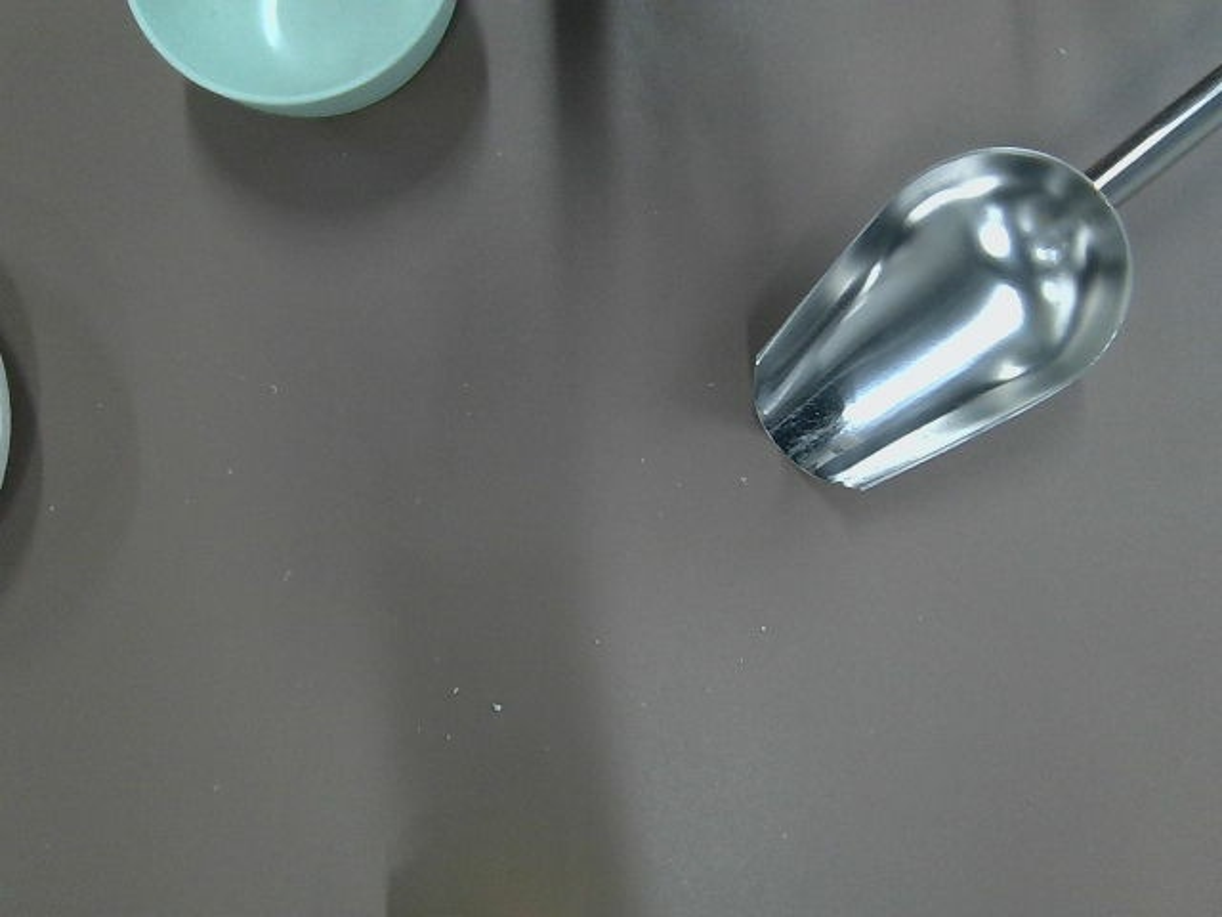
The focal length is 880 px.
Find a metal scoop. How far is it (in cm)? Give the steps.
Location: (978, 297)
Edges: (950, 161), (1062, 387)
Span in pixels = √((1062 - 950)² + (387 - 161)²) = 252 px
True span ≈ 9.7 cm
Depth = focal length · true span / span in pixels = 880 · 9.7 / 252 = 33.9 cm
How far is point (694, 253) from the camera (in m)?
0.38
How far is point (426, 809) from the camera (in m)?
0.38
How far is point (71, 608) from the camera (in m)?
0.39
